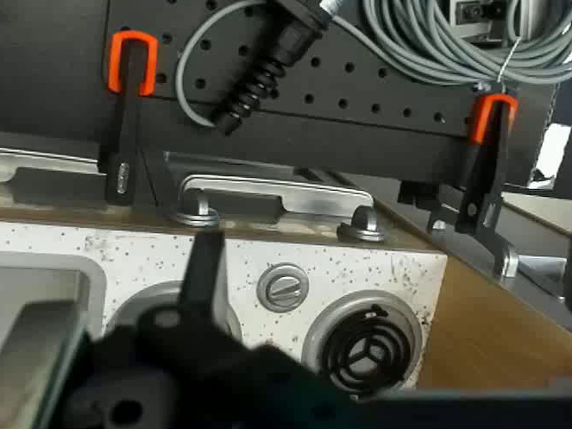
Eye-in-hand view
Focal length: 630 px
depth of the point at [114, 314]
0.595 m.
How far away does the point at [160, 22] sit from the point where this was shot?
0.390 m.
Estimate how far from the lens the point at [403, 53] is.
0.412 m.
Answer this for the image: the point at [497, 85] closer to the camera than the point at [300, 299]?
Yes.
